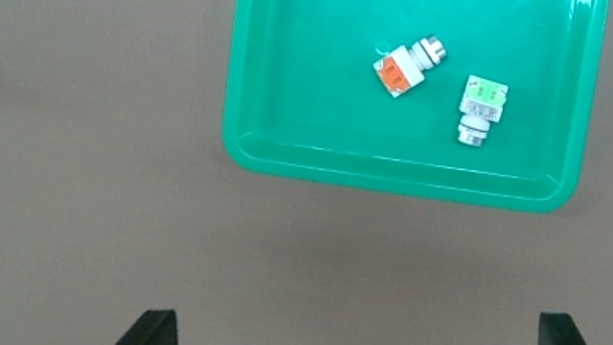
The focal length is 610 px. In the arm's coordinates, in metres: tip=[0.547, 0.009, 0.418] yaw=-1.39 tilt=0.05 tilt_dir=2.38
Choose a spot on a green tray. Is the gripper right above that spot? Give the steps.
Green tray: at (257, 89)
Where the gripper would land: (406, 107)
Offset right in the image ≈ -0.140 m
Offset up in the image ≈ 0.022 m
Image right, in the arm's axes = (cos(yaw), sin(yaw)) = (cos(-1.39), sin(-1.39)) = (0.180, -0.984)
Image up, in the arm's axes = (-sin(yaw), cos(yaw)) = (0.984, 0.180)
Move = offset right × image right + offset up × image up = -0.140 × (0.180, -0.984) + 0.022 × (0.984, 0.180) = (-0.004, 0.142) m
New position = tip + move = (0.547, 0.009) + (-0.004, 0.142) = (0.543, 0.151) m
Distance to move = √((-0.004)² + 0.142²) = 0.142 m
Lined up (within 0.02 m)? 0.142 ≥ 0.02, so no
